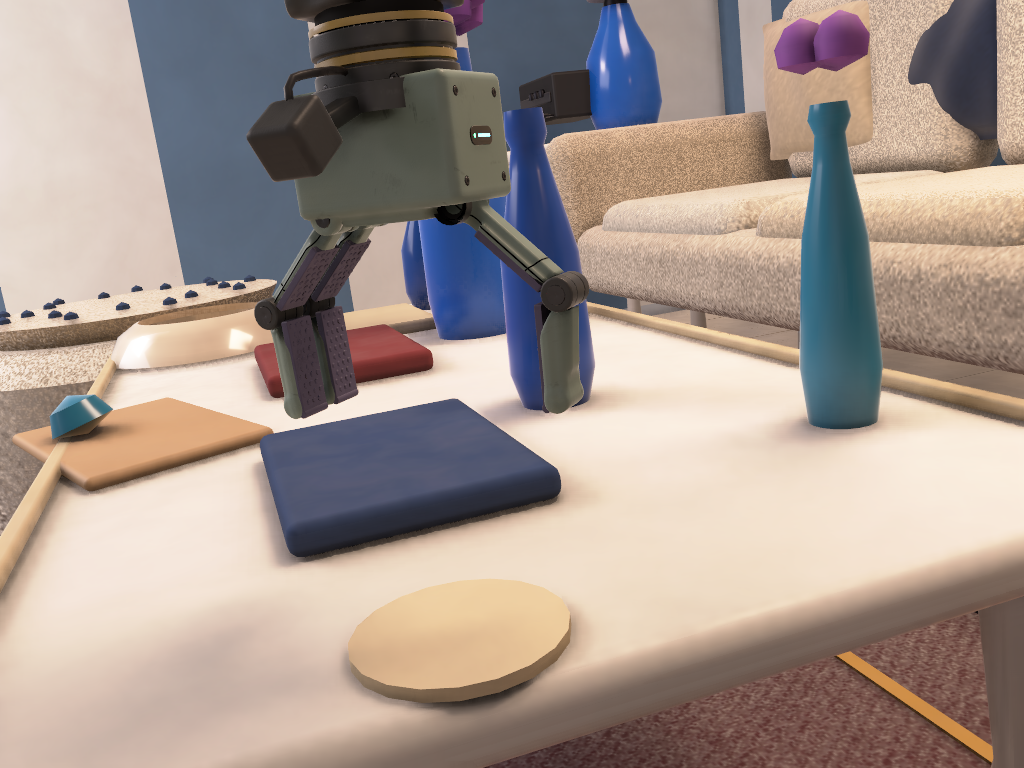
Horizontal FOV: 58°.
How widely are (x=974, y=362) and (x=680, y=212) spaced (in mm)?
857

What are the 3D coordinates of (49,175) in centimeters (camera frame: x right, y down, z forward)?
(-155.5, -70.1, 311.8)

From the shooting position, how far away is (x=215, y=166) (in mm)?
3278

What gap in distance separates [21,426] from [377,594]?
4.385 feet

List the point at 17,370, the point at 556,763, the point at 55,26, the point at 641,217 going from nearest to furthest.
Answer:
1. the point at 556,763
2. the point at 17,370
3. the point at 641,217
4. the point at 55,26

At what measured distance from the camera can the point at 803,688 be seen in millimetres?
1104

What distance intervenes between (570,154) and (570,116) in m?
0.29

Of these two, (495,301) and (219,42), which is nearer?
(495,301)

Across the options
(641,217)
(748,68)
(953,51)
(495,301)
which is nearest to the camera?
(495,301)

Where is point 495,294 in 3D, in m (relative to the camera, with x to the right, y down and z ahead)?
(-0.021, -0.114, 1.184)

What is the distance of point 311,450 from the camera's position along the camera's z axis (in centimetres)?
67.7

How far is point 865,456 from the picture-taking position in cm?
58.5

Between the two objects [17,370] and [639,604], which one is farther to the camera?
[17,370]

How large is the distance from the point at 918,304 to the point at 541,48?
2594 millimetres

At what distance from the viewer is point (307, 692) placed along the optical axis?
38.8 centimetres

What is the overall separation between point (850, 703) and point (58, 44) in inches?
122.97

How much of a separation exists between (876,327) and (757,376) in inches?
7.52

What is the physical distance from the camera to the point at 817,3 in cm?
228.8

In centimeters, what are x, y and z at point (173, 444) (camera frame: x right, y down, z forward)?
(-28.8, 5.1, 78.9)

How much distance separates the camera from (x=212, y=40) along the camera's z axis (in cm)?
320.6

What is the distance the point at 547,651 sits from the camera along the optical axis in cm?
38.4

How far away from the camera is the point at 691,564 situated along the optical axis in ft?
1.52
